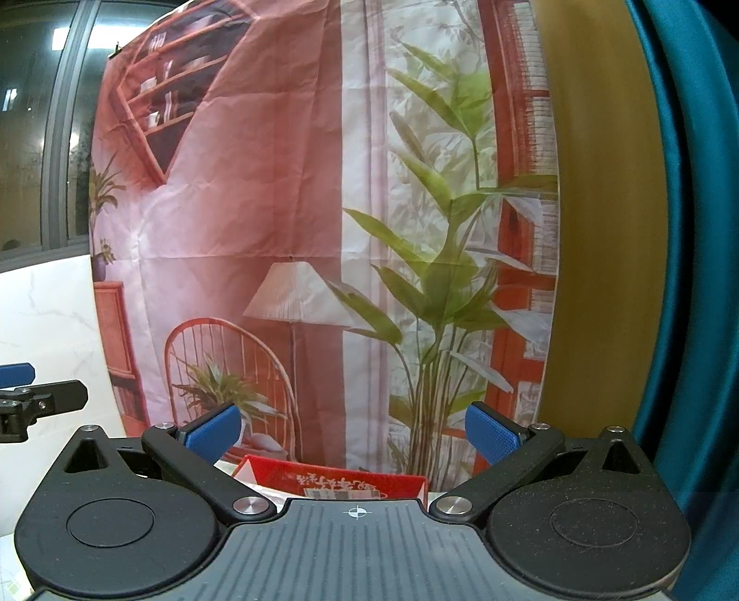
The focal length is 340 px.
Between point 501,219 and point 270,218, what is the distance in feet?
1.43

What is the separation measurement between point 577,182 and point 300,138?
52.0 cm

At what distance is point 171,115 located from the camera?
2.192 feet

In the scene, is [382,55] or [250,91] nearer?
[382,55]

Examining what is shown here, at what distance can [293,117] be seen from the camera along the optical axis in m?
0.59

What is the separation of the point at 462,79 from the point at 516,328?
45.8 centimetres

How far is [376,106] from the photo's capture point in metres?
0.54

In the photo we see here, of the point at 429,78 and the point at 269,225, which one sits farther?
the point at 269,225

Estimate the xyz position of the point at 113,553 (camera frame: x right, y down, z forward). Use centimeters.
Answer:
(-3.9, 3.7, 3.5)

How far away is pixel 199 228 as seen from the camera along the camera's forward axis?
713mm

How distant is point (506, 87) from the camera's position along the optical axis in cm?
46.0

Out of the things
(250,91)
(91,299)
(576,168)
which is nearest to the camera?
(576,168)

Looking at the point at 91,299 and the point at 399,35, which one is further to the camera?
the point at 91,299

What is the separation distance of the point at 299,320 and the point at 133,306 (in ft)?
1.80

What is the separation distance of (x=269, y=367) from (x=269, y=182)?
391 millimetres

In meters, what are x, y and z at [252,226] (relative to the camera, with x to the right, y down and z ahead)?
(-0.214, -0.198, 0.670)

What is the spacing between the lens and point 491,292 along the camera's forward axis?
56.8cm

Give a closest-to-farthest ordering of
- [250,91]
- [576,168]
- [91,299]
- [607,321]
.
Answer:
[576,168], [607,321], [250,91], [91,299]

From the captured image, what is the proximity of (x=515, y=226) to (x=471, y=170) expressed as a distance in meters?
0.12

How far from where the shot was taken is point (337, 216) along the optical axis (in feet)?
2.01

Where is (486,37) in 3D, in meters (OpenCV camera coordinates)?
(0.237, -0.521, 0.437)

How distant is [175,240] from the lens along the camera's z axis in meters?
0.74

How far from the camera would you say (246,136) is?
625mm
